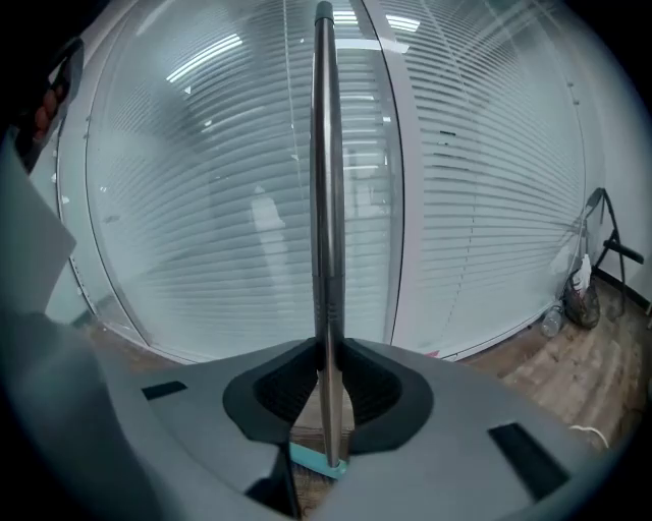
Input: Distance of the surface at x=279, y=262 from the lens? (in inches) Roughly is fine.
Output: About 11 in from the camera.
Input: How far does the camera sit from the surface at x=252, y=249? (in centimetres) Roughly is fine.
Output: Maybe 27 cm.
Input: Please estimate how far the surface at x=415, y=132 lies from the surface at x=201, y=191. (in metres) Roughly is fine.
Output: Close to 0.38 m.
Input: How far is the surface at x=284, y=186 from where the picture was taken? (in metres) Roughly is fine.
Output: I'd say 0.23 m.
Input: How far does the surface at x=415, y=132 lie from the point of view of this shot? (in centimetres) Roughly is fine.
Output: Its depth is about 18 cm.
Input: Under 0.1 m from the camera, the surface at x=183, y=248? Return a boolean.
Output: false
